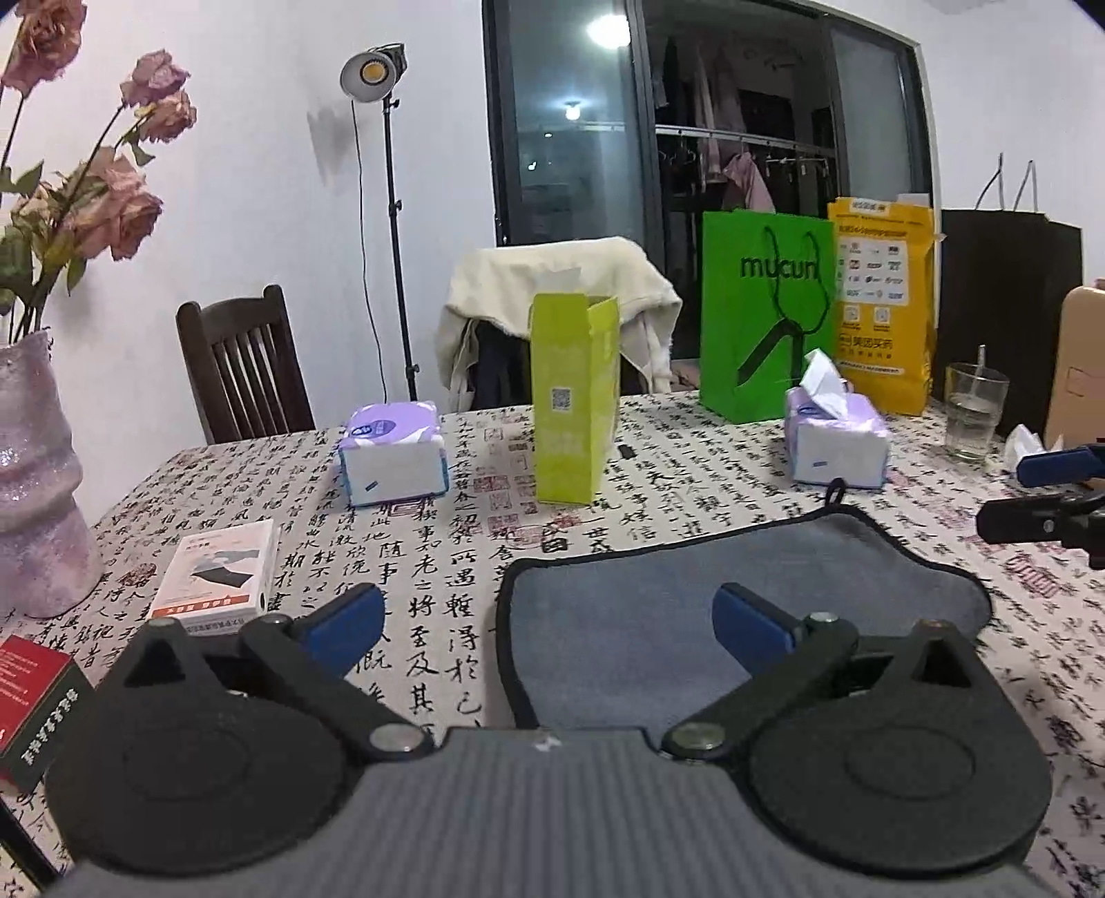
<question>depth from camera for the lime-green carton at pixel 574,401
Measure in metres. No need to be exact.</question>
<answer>About 0.42 m.</answer>
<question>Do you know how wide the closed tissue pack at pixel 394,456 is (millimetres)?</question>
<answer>About 100 mm.</answer>
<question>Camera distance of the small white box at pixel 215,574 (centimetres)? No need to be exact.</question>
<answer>About 33 cm.</answer>
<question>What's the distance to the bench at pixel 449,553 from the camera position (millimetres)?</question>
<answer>About 396 mm.</answer>
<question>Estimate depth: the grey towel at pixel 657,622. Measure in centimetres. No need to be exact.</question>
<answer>About 30 cm.</answer>
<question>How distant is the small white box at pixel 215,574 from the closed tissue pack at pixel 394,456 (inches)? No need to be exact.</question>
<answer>About 8 in.</answer>
